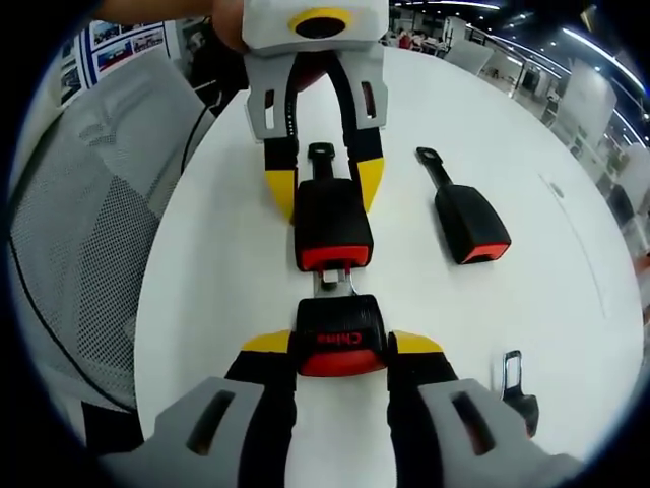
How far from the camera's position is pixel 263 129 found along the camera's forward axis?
0.122 m

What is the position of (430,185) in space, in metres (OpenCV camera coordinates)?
(0.111, -0.066, 0.217)

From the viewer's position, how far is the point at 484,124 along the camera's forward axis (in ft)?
1.047

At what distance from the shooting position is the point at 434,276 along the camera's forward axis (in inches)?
6.28

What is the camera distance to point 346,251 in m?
0.139

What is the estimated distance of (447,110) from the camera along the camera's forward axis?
1.091 feet

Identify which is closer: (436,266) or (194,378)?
(194,378)

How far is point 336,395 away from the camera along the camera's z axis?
0.112 m

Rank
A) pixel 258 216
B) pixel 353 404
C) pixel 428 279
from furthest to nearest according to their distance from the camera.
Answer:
1. pixel 258 216
2. pixel 428 279
3. pixel 353 404

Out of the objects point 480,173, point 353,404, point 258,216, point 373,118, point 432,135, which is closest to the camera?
point 353,404

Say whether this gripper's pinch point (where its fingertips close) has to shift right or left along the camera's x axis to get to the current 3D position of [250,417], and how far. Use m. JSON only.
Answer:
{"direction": "left", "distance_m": 0.027}

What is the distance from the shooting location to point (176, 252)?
0.165 meters

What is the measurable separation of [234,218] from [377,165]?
0.135 meters

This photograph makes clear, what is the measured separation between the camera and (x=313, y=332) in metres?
0.113

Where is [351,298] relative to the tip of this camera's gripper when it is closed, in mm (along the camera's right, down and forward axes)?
(9, -29, 4)

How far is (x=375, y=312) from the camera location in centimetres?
12.2

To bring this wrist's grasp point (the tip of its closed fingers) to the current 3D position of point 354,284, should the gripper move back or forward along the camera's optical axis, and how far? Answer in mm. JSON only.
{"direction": "forward", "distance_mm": 30}

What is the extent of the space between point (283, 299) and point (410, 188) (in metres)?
0.168

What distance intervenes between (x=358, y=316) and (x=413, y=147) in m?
0.242

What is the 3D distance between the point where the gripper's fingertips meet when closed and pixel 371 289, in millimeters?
47

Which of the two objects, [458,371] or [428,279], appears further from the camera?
[428,279]

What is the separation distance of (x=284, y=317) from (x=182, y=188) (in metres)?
0.206

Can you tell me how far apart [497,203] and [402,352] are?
0.793ft

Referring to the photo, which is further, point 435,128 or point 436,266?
point 435,128

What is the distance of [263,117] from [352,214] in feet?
0.296

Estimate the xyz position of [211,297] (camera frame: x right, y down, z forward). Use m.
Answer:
(-0.092, 0.041, 0.145)

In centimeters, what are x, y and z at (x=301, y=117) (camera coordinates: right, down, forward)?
(-4.7, -19.9, 29.5)
